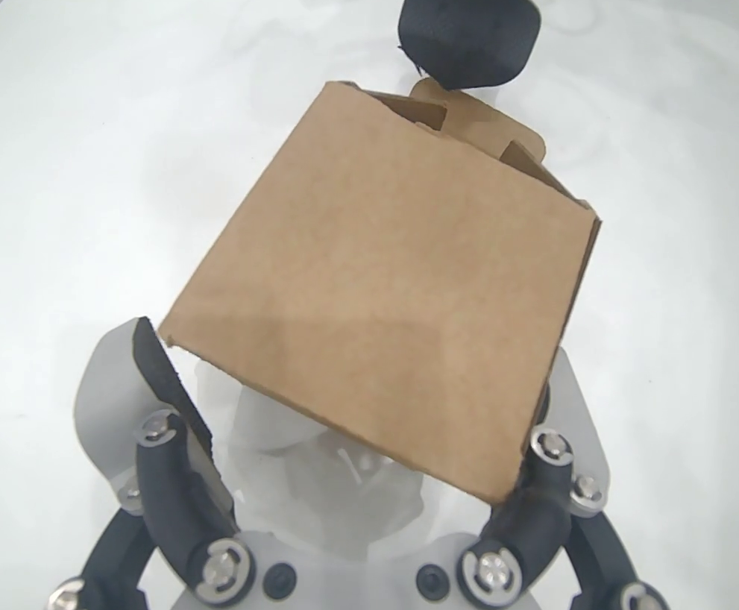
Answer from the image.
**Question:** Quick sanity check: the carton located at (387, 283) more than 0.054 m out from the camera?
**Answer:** yep

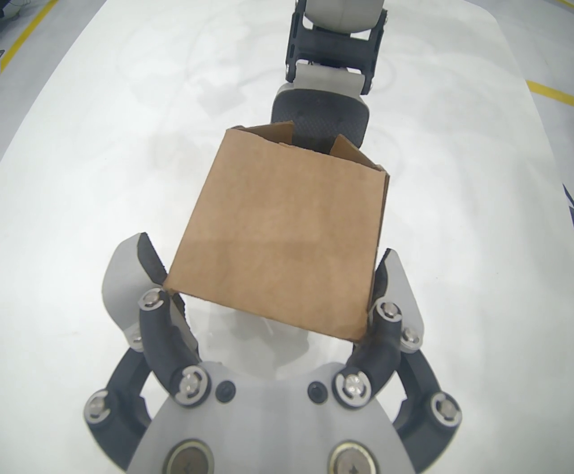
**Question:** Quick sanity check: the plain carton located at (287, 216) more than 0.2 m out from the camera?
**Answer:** nope

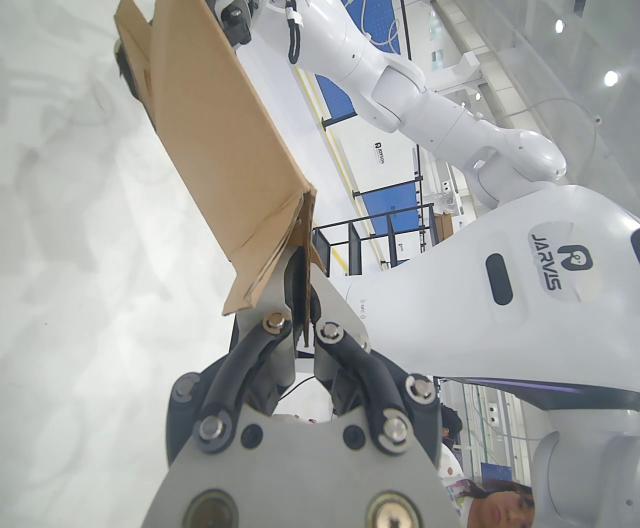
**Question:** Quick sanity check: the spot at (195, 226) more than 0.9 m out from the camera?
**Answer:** nope

